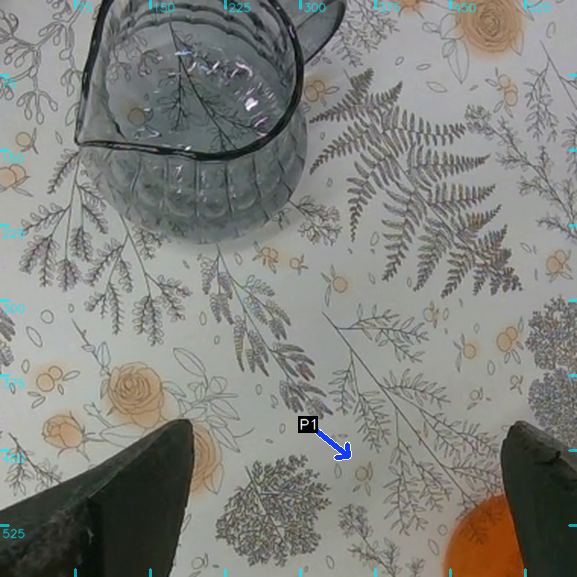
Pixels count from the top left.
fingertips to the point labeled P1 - 19 cm
